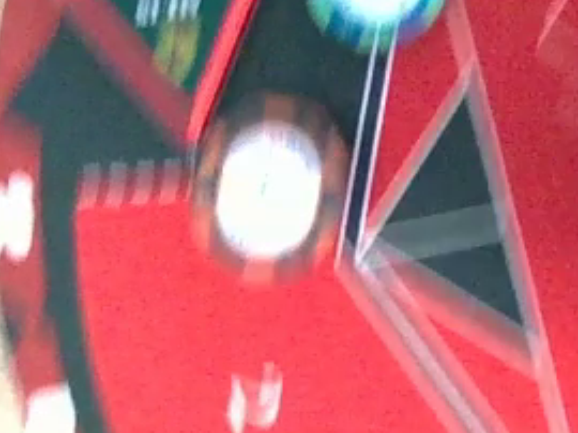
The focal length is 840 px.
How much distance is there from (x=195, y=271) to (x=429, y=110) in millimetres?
80

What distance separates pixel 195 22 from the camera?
24.3 cm

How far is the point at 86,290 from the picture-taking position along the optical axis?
240 millimetres

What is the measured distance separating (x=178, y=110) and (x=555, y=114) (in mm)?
107

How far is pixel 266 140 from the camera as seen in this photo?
0.22m

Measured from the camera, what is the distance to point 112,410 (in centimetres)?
23.6

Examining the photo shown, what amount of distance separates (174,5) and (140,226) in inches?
2.51

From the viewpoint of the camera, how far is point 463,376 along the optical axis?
0.748ft

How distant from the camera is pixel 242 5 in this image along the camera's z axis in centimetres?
24.2

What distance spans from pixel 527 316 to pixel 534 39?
0.08 metres

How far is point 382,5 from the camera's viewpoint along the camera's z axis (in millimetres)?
231

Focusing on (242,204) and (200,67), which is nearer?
(242,204)

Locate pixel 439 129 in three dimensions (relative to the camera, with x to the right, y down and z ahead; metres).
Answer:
(0.043, -0.025, 0.236)

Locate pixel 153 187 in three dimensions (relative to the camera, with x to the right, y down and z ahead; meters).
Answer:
(-0.038, -0.008, 0.242)

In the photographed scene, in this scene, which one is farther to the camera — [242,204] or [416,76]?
[416,76]

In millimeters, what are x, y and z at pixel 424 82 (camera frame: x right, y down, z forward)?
(39, -38, 238)

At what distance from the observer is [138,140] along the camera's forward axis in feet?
0.80

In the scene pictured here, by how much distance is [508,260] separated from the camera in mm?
230

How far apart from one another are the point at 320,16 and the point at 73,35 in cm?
7.2

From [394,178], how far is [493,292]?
0.04 m
